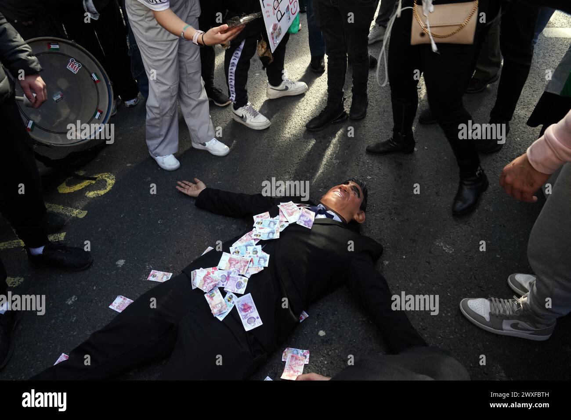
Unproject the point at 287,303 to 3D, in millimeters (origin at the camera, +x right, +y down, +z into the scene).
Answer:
(12, 545, 2418)

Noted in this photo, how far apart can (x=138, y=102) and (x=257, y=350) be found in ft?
10.9

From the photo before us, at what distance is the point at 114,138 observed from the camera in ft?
13.6

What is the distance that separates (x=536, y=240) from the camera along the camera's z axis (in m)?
1.97

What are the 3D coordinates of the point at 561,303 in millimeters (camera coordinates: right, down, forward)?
(1343, 455, 2010)

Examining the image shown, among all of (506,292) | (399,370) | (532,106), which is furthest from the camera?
(532,106)

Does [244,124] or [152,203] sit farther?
[244,124]

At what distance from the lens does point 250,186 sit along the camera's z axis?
11.6ft

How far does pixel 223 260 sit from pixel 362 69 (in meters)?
2.23

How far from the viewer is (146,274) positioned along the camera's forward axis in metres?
2.92

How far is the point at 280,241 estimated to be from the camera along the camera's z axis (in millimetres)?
2604

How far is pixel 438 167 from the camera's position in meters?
3.50

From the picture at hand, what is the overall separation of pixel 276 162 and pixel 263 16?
1.20m

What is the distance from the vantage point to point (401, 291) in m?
2.70

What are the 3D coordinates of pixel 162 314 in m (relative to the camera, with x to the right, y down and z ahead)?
(-0.70, 0.60, 2.36)

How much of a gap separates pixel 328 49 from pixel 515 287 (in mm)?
2436

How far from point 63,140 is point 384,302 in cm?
263

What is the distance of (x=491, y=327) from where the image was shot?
7.95 ft

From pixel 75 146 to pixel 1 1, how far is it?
1.27 metres

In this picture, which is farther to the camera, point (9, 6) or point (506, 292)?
point (9, 6)

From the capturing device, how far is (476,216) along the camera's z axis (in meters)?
3.09

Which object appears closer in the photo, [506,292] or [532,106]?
[506,292]

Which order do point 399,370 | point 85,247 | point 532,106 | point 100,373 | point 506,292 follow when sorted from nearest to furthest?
point 399,370, point 100,373, point 506,292, point 85,247, point 532,106
